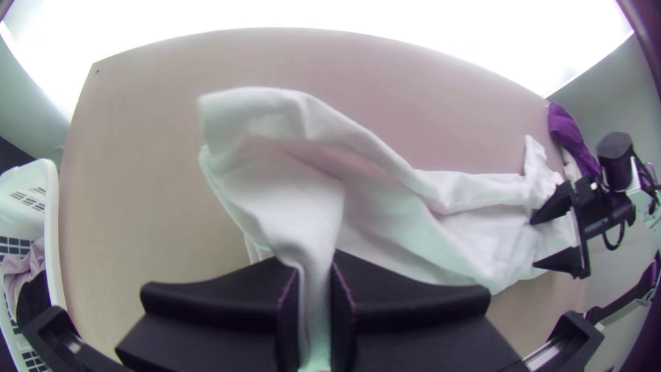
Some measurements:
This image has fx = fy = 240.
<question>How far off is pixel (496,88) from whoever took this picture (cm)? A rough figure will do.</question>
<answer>about 34cm</answer>
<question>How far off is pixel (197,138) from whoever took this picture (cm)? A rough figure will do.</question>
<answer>about 21cm</answer>
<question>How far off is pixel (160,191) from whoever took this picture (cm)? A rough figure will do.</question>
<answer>about 19cm</answer>
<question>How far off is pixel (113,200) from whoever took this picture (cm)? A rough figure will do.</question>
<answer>about 17cm</answer>
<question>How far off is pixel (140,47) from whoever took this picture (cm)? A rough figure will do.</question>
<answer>about 22cm</answer>
